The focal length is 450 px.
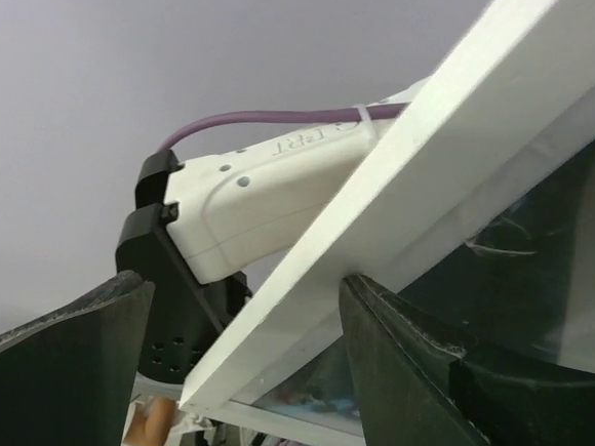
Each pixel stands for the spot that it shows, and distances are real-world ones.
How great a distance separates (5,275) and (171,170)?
476 millimetres

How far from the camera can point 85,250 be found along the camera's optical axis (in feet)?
1.960

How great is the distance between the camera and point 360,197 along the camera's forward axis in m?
0.132

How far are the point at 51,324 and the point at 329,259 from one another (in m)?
0.083

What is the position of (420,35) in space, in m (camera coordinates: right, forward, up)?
(0.149, 0.563, 0.231)

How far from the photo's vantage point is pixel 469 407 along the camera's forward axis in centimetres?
6.6

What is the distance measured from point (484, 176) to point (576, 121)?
0.024 metres

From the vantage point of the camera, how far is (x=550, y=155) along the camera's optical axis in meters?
0.124

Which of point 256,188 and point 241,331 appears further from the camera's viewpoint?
point 256,188

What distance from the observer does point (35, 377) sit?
70mm

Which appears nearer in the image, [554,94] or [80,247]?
[554,94]

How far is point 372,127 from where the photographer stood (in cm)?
23.2

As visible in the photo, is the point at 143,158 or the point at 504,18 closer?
the point at 504,18

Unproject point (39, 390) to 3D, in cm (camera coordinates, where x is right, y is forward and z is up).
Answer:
(-4.4, 7.1, -2.8)

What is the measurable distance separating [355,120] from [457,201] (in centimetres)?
12.4

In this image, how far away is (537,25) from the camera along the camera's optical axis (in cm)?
9.5

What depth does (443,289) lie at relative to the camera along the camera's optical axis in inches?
6.26

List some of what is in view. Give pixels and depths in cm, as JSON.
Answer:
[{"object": "white bar", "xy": [435, 162], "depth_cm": 12.0}]
